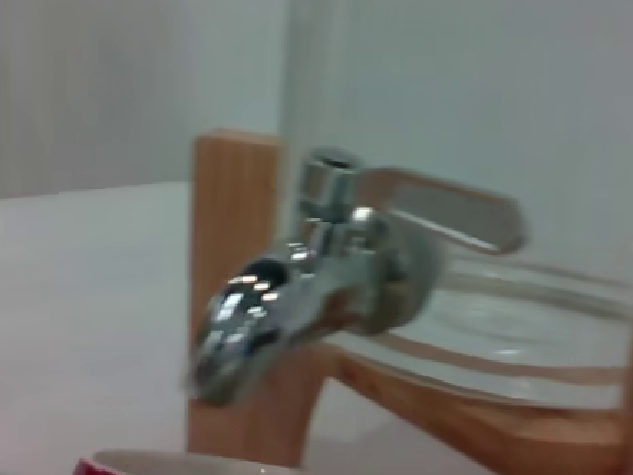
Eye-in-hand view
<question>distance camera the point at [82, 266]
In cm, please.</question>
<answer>Estimated at 57.3cm.</answer>
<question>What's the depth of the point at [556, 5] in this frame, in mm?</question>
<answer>222mm, roughly.</answer>
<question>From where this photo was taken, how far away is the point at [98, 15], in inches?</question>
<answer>Its depth is about 32.8in.</answer>
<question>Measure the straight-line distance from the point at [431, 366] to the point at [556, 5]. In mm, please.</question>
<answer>99mm or so.</answer>
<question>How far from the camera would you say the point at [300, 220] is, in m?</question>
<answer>Around 0.201m.</answer>
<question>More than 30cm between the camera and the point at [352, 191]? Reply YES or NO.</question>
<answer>NO</answer>
